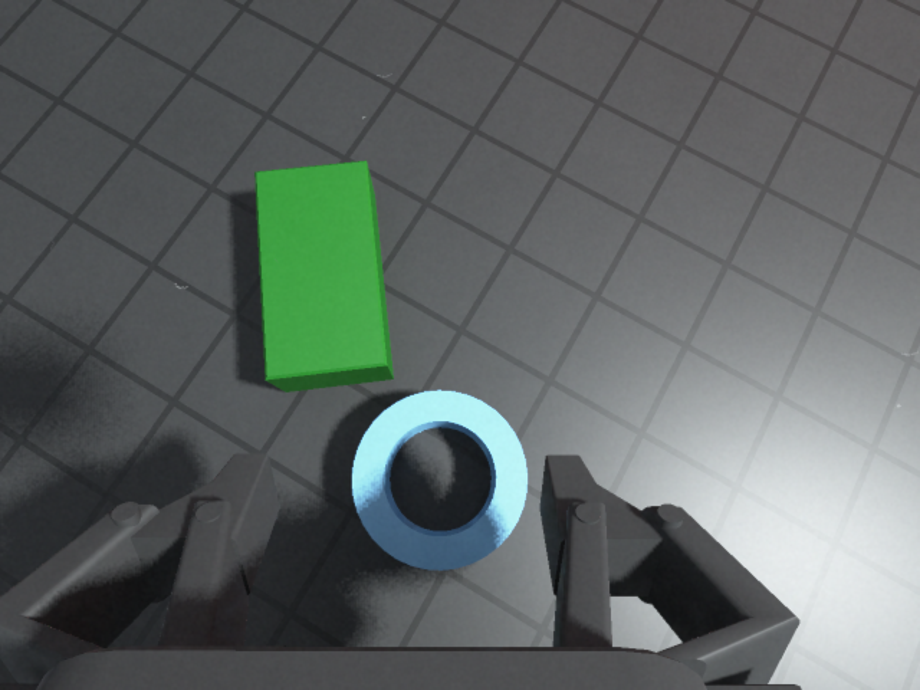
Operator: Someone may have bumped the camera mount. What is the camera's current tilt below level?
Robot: approx. 77 deg
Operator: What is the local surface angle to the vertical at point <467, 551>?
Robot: approx. 90 deg
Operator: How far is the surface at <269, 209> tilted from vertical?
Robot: approx. 90 deg
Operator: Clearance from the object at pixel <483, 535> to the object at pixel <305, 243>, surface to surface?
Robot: approx. 10 mm
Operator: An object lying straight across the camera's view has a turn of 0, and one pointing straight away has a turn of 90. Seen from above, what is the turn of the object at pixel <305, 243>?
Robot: approx. 83 deg
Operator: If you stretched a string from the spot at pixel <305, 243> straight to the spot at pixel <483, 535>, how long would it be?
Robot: approx. 100 mm
